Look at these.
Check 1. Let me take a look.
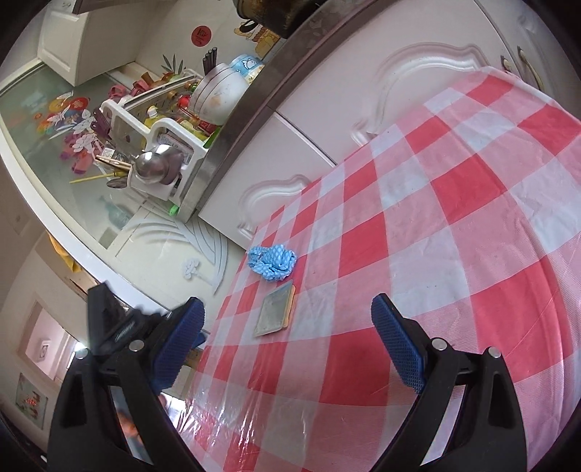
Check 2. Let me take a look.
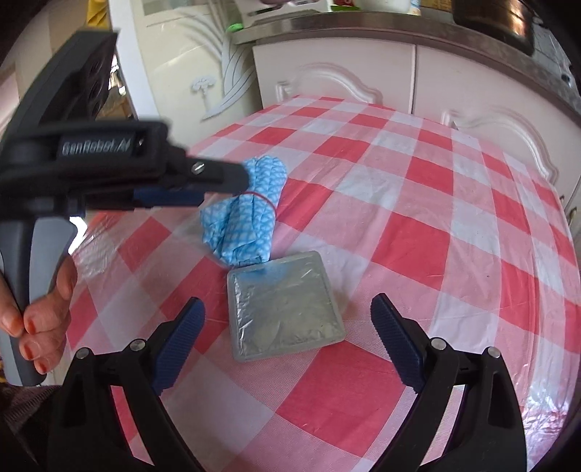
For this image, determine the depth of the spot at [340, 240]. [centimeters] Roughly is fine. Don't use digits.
sixteen centimetres

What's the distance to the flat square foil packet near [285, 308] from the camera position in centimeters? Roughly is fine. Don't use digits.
thirteen centimetres

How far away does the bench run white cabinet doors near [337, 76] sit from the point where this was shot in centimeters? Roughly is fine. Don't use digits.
thirty-seven centimetres

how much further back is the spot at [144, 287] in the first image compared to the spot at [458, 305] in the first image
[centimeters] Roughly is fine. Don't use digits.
forty-three centimetres

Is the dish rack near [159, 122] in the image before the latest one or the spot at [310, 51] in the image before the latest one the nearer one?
the spot at [310, 51] in the image before the latest one

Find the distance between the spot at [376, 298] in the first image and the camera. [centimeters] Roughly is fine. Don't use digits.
eleven centimetres

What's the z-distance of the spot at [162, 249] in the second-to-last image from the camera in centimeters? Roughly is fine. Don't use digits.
sixty centimetres

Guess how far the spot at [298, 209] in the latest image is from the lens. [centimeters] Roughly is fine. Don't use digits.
nineteen centimetres

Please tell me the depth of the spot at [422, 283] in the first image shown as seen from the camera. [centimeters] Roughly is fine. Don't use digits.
thirteen centimetres

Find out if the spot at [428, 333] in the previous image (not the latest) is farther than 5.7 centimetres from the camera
yes

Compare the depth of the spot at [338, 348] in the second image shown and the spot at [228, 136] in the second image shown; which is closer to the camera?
the spot at [338, 348] in the second image shown

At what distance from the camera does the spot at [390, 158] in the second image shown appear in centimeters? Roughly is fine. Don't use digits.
twenty-three centimetres

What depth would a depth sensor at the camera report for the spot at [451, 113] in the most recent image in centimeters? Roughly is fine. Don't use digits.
twenty-eight centimetres

